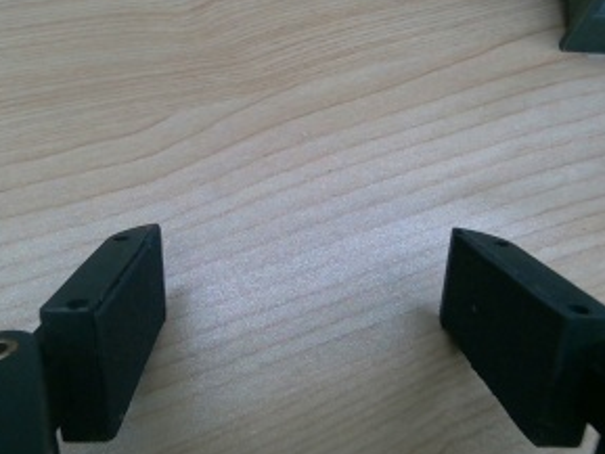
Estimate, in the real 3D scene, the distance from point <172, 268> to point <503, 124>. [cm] approx. 10.8 cm
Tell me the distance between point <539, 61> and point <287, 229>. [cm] approx. 10.8 cm
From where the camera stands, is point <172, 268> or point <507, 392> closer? point <507, 392>
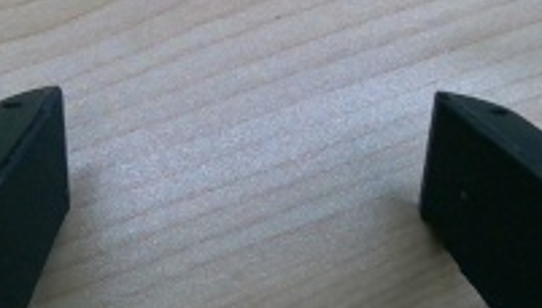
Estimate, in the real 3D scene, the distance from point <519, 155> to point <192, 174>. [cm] approx. 5.9 cm
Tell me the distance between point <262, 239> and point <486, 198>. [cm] approx. 4.3 cm
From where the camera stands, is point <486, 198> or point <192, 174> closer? point <486, 198>
